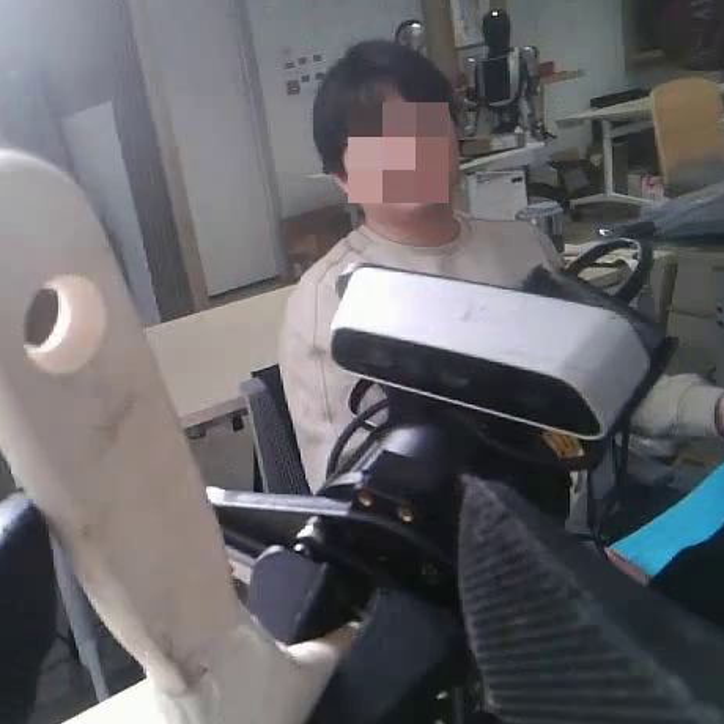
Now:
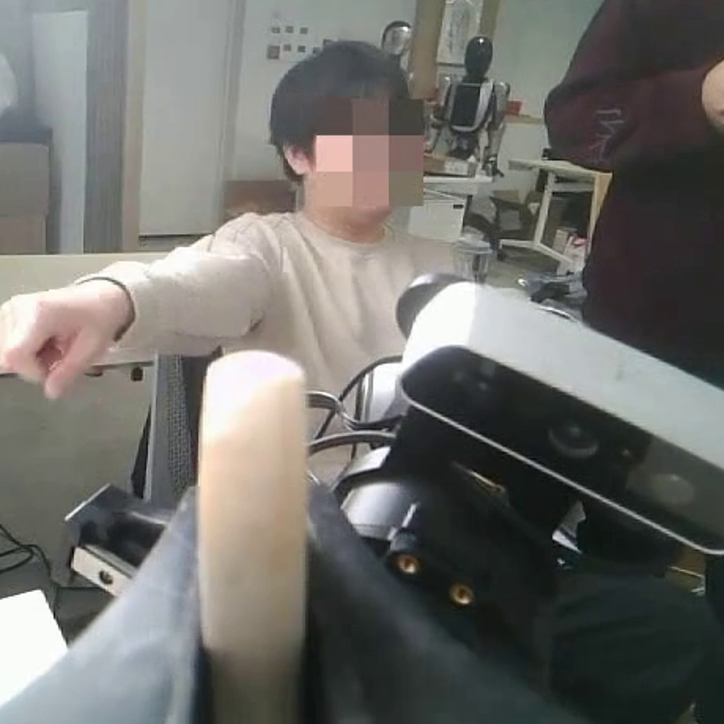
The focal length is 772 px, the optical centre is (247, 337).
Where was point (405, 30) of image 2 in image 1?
[416, 27]
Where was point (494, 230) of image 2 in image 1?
[562, 193]
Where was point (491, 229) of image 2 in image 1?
[558, 192]
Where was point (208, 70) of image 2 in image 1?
[235, 122]
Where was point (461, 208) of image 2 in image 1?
[521, 180]
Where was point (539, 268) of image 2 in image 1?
[619, 216]
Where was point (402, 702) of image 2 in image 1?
on the gripper
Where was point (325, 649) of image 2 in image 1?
on the gripper
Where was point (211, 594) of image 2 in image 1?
moved
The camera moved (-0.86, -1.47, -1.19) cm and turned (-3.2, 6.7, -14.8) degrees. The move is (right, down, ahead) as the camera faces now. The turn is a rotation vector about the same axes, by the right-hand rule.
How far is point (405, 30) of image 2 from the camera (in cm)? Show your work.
Same point in image 1: (416, 27)
Lens distortion: small
Without the rotation = (416, 27) rotated by (3.2, -6.7, 14.8) degrees = (405, 27)
Shift in y = 27 - 30 = -3 px, too small to triangulate
Depth by eye ~ 451.9 cm
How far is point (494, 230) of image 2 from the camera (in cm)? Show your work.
Same point in image 1: (562, 193)
Lens distortion: small
Without the rotation = (562, 193) rotated by (3.2, -6.7, 14.8) degrees = (495, 227)
Shift in y = 227 - 230 = -3 px, too small to triangulate
Depth by eye ~ 463.6 cm
